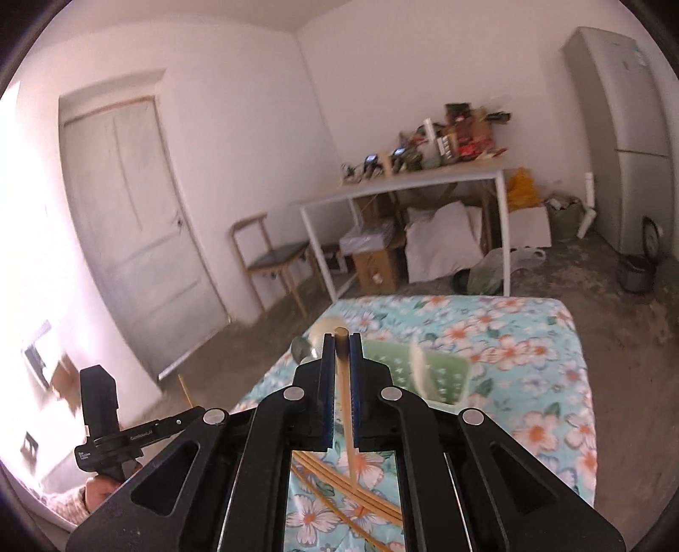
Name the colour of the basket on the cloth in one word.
Green
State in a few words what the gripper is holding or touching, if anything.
A thin wooden stick
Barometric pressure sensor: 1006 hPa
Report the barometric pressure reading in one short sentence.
The barometric pressure reading is 1006 hPa.
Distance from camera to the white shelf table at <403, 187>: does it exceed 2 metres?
no
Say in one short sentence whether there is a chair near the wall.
Yes, there is a chair near the wall.
